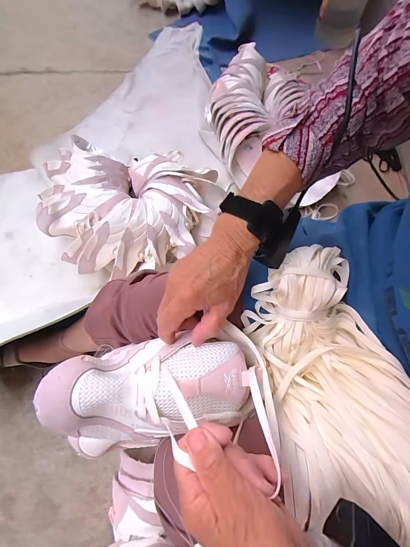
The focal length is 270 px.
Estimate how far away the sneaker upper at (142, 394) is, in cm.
27.7
